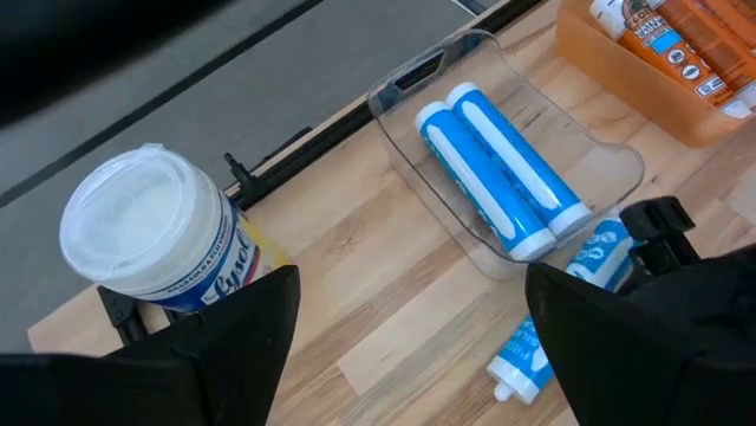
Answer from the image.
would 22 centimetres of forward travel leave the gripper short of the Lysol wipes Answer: No
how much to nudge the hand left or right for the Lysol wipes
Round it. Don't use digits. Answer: Left by sixteen centimetres
